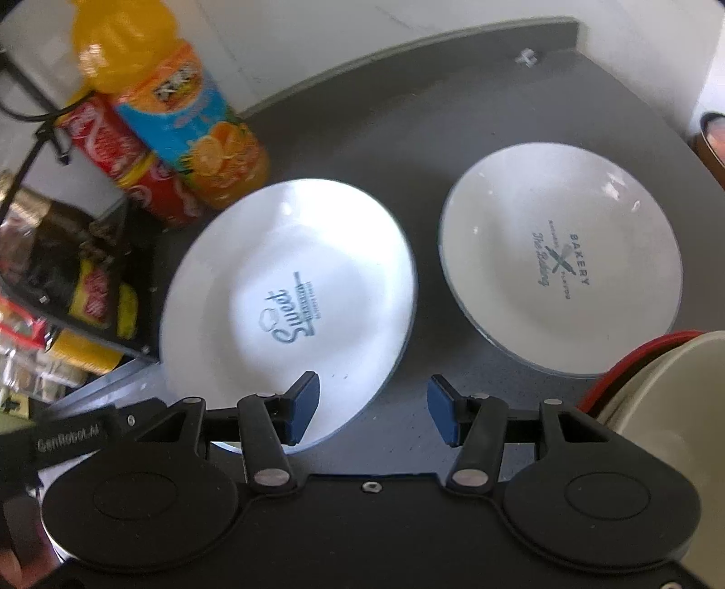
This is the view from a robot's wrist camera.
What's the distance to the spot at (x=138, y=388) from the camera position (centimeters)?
26.3
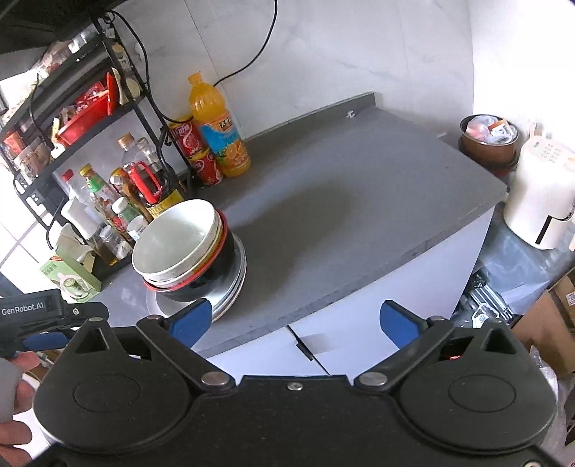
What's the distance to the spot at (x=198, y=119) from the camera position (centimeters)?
54.5
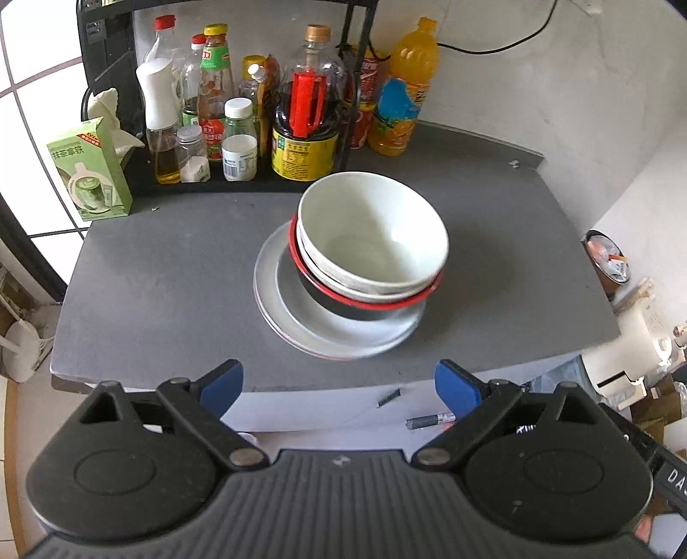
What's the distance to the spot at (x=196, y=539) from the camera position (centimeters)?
3.5
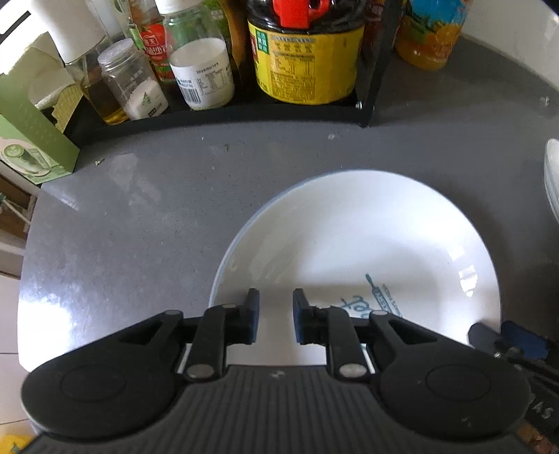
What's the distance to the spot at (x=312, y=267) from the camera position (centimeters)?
17.3
